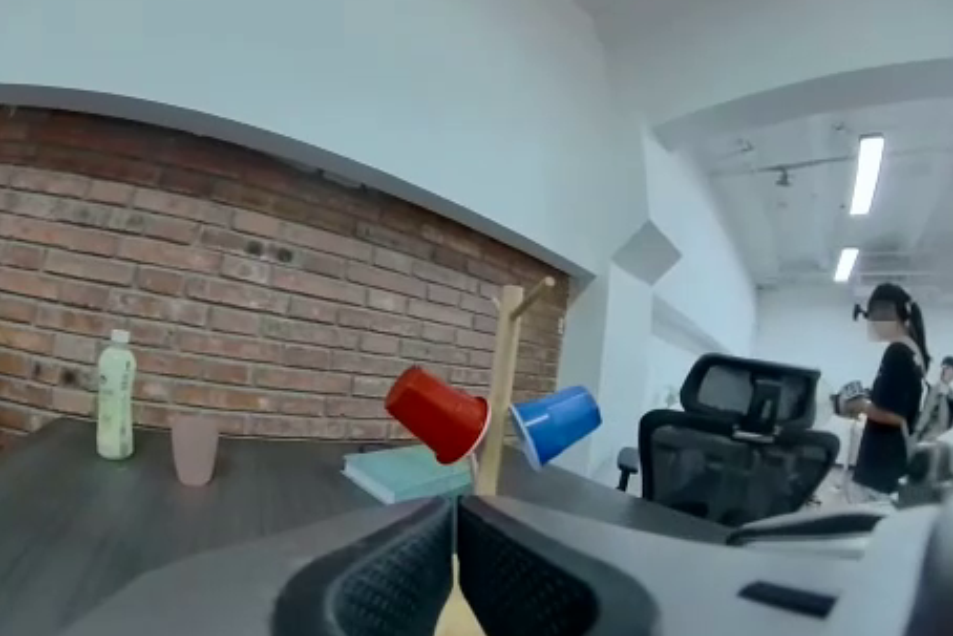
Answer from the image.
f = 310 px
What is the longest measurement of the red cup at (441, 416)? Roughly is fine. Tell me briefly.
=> My estimate is 89 mm.
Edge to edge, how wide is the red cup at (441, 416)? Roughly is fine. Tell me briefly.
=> 53 mm
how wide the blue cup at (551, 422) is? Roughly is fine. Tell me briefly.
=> I'd estimate 53 mm.
